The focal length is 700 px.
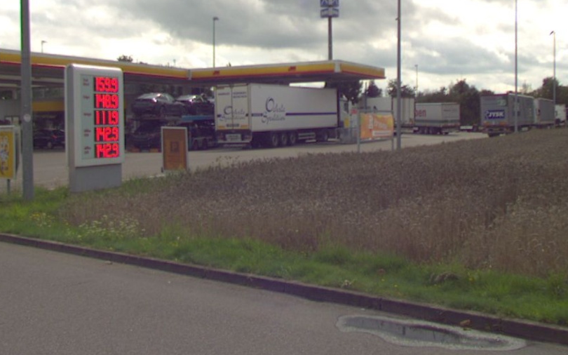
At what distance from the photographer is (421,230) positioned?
751cm

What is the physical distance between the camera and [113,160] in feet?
47.6

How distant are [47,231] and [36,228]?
409 mm

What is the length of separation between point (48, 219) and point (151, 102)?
30.4m

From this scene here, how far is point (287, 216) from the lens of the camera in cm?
871

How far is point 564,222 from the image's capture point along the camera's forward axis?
6.75 metres

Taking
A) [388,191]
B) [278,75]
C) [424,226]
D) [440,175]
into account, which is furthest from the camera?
[278,75]

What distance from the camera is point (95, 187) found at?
14005mm

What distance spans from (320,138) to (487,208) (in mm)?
43269

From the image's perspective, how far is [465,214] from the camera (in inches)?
330

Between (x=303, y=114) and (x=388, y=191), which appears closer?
(x=388, y=191)

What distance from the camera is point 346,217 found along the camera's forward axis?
32.3ft

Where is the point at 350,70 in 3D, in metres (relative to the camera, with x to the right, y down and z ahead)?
(4.79, -7.55, 50.48)

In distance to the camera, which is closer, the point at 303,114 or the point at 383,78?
the point at 303,114

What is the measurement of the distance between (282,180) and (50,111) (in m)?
52.4

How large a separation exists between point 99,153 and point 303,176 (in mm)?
4186

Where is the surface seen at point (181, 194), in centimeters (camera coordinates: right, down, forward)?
(-182, 29, 1236)

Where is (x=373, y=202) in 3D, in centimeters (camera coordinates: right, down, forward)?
(132, 35, 1054)

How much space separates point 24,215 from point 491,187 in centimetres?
704

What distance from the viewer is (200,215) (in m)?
9.62

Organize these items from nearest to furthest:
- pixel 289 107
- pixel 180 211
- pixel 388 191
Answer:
1. pixel 180 211
2. pixel 388 191
3. pixel 289 107

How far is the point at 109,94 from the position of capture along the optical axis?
14.3m

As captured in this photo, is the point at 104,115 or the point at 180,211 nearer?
the point at 180,211
